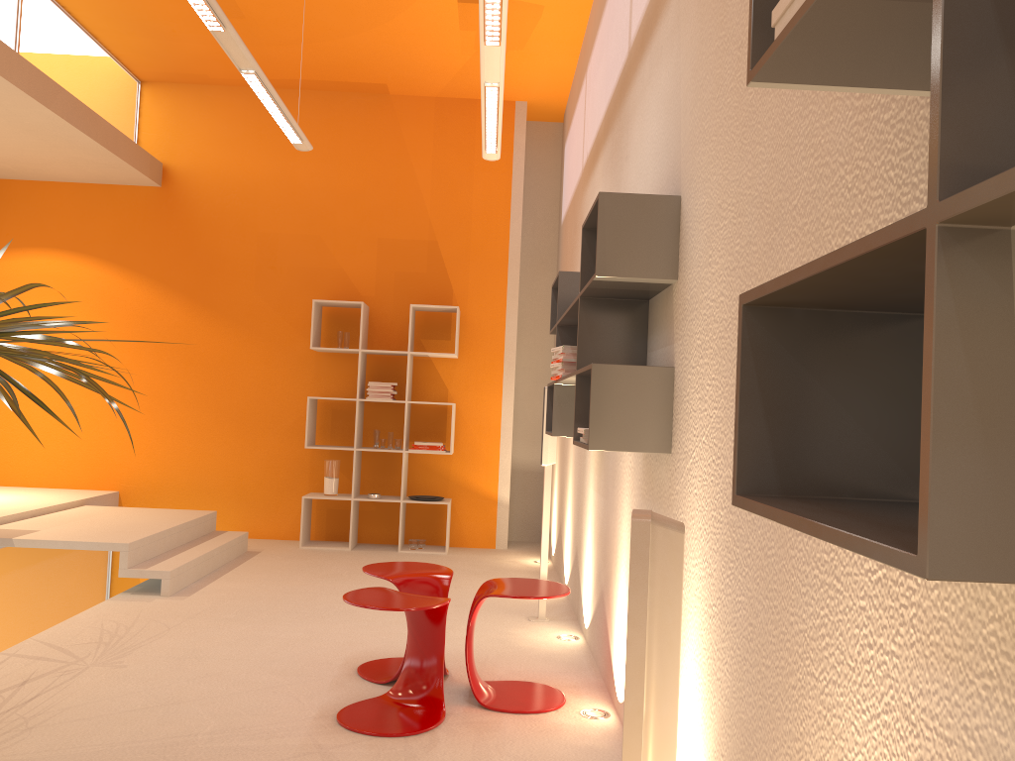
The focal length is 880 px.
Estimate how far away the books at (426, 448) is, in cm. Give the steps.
Edges: (411, 447), (446, 449)
Actual span ~ 28.1 cm
Span in the image = sqrt((446 - 411)**2 + (449 - 447)**2) = 35 px
Depth = focal length * actual span / span in the image = 880 * 28.1 / 35 = 706.5 cm
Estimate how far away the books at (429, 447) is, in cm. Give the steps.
Edges: (412, 447), (445, 448)
Actual span ~ 27.0 cm
Span in the image = sqrt((445 - 412)**2 + (448 - 447)**2) = 33 px
Depth = focal length * actual span / span in the image = 880 * 27.0 / 33 = 720.0 cm
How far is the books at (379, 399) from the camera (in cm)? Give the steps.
Edges: (365, 399), (394, 398)
Actual span ~ 23.8 cm
Span in the image = sqrt((394 - 365)**2 + (399 - 398)**2) = 29 px
Depth = focal length * actual span / span in the image = 880 * 23.8 / 29 = 722.2 cm
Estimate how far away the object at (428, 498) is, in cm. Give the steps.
Edges: (407, 497), (443, 498)
Actual span ~ 29.4 cm
Span in the image = sqrt((443 - 407)**2 + (498 - 497)**2) = 36 px
Depth = focal length * actual span / span in the image = 880 * 29.4 / 36 = 718.7 cm
